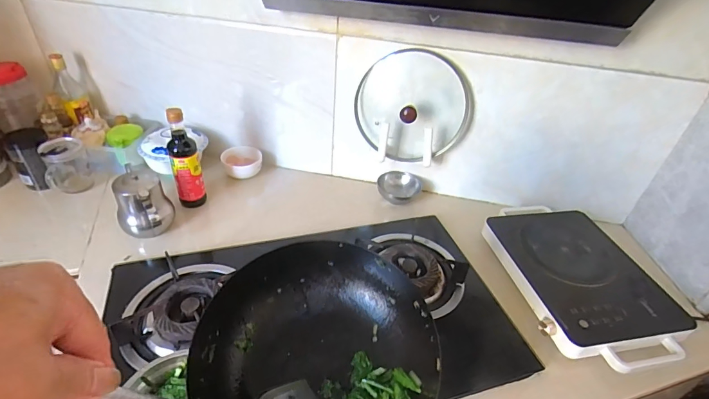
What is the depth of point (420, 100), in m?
0.870
